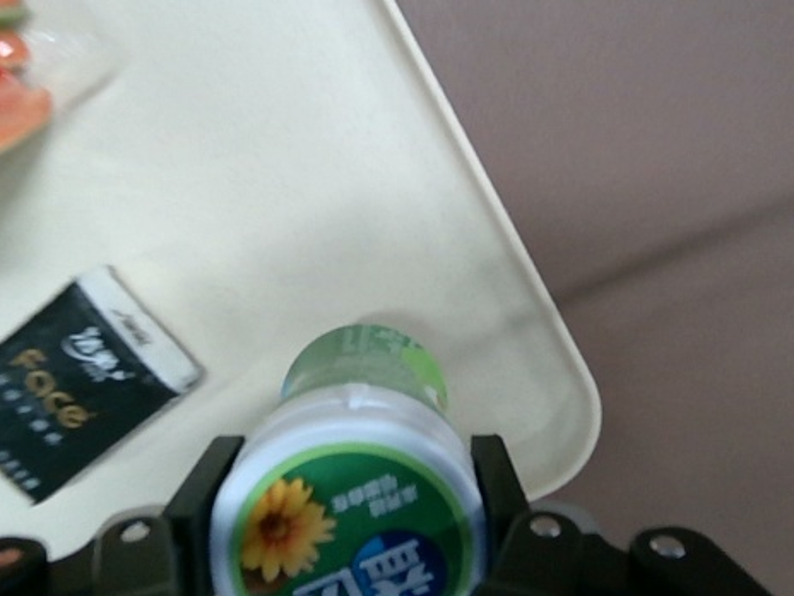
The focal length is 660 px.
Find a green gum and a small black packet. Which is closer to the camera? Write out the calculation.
Green gum: at (351, 524), depth ≈ 11.9 cm
Small black packet: at (67, 382), depth ≈ 22.7 cm
Comparison: 11.9 < 22.7
Answer: green gum
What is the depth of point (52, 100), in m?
0.23
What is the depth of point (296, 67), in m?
0.23
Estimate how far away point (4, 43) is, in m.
0.22
